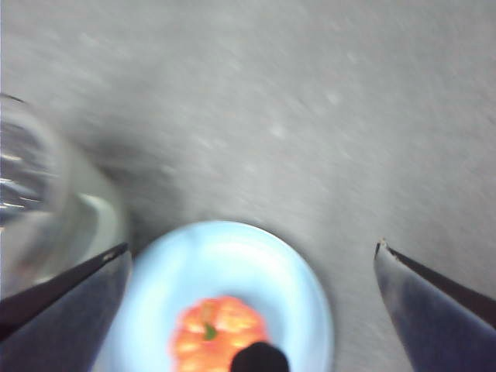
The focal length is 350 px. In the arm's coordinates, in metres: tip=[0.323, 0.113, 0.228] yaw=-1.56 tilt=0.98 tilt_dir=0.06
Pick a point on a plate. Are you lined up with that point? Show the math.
Plate: at (232, 268)
Spot straight below the gripper: (266, 342)
Gap right in the image ≈ -0.034 m
Gap up in the image ≈ 0.077 m
Image right, in the arm's axes = (cos(yaw), sin(yaw)) = (cos(-1.56), sin(-1.56)) = (0.011, -1.000)
Image up, in the arm's axes = (-sin(yaw), cos(yaw)) = (1.000, 0.011)
Move = gap right × image right + gap up × image up = -0.034 × (0.011, -1.000) + 0.077 × (1.000, 0.011) = (0.077, 0.035) m
Goal = tip + move = (0.323, 0.113) + (0.077, 0.035) = (0.400, 0.148) m
Length of the move = √(0.077² + 0.035²) = 0.085 m
Lined up (within 0.02 m)? 0.085 ≥ 0.02, so no
